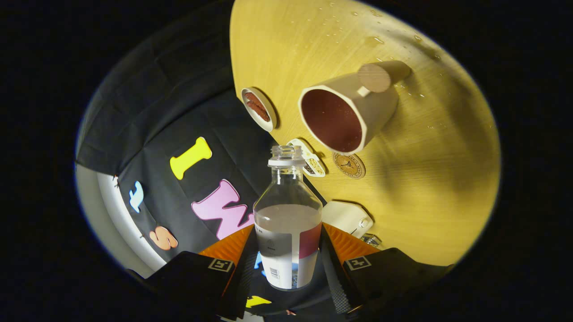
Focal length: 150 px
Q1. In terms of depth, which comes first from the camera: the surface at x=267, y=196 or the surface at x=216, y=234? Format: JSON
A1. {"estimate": "surface at x=267, y=196"}

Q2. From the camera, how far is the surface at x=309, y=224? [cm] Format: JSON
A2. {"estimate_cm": 10.7}

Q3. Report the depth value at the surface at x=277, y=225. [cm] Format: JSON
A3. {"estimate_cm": 10.4}

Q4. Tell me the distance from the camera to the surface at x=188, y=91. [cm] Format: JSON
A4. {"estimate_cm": 65.9}

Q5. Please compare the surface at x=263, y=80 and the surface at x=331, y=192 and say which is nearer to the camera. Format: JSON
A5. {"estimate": "surface at x=263, y=80"}

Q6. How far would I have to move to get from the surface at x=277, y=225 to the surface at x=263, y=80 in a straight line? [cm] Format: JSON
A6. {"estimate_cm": 45.0}

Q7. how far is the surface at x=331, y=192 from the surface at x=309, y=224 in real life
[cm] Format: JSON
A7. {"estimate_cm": 50.7}

